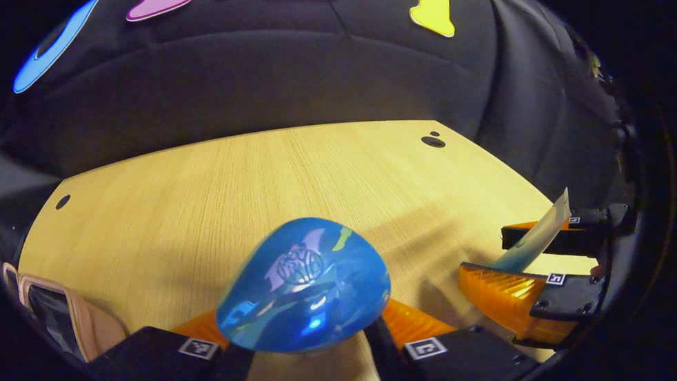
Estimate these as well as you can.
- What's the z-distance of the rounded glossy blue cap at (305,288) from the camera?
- ~77 mm
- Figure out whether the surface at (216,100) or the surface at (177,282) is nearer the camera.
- the surface at (177,282)
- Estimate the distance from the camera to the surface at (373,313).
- ~85 mm
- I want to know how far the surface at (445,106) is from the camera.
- ~524 mm
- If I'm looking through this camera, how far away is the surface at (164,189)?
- ~257 mm
